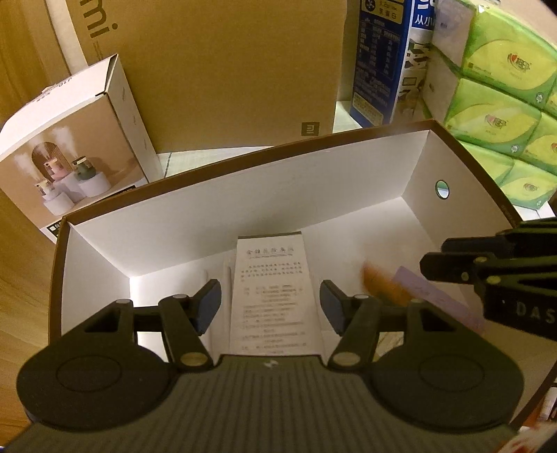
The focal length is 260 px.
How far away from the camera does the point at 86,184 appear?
6.93 inches

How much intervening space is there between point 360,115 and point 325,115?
0.320ft

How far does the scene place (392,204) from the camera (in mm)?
285

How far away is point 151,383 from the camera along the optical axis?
48 millimetres

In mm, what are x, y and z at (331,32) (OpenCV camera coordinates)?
(64, -198, 216)

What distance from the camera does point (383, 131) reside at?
0.645 ft

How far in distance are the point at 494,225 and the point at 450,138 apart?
8.7 cm

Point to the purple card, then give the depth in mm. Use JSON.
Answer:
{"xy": [431, 293], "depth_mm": 210}

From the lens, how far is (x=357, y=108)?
0.37 m

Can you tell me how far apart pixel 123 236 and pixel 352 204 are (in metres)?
0.22

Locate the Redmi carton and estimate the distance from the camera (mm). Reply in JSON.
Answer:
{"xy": [226, 70], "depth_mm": 254}

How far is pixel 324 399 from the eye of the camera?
0.05 metres

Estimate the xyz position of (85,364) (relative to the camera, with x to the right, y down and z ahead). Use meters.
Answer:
(-0.049, 0.037, 0.047)

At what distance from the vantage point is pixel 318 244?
261 millimetres

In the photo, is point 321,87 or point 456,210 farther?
point 321,87

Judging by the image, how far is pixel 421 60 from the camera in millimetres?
236

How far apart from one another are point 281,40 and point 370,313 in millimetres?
266

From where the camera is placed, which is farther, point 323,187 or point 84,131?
point 323,187

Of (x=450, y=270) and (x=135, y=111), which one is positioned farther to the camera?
(x=135, y=111)
